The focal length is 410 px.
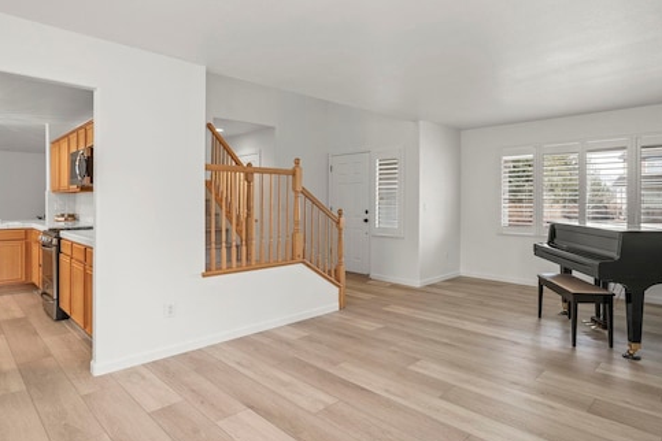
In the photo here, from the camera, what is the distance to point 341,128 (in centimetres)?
705

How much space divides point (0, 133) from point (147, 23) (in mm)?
5555

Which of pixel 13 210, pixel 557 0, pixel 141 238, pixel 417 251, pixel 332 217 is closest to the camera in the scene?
pixel 557 0

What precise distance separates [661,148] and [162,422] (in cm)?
578

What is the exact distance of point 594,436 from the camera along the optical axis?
2.15 m

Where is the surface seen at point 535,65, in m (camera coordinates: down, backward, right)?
(-1.36, -3.39, 1.78)

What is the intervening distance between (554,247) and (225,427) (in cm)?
378

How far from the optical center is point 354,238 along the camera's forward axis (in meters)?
6.97

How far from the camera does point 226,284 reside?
3.87 m

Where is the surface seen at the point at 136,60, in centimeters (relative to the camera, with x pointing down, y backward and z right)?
(-125, -327, -150)

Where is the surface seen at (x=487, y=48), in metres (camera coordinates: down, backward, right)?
(-1.34, -3.06, 1.23)

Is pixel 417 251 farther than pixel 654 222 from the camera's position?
Yes

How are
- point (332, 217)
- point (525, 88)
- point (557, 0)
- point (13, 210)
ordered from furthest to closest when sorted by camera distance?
point (13, 210), point (332, 217), point (525, 88), point (557, 0)

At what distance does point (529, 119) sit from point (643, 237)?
3050 millimetres

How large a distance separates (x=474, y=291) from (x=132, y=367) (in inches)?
166

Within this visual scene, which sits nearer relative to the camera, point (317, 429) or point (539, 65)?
point (317, 429)

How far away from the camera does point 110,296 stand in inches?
127

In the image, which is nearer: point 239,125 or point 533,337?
point 533,337

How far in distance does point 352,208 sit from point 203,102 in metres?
3.69

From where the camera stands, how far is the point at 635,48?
295 centimetres

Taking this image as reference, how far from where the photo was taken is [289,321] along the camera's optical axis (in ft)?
14.3

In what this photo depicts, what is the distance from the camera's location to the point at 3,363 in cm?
340

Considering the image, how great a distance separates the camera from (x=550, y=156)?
5.59m
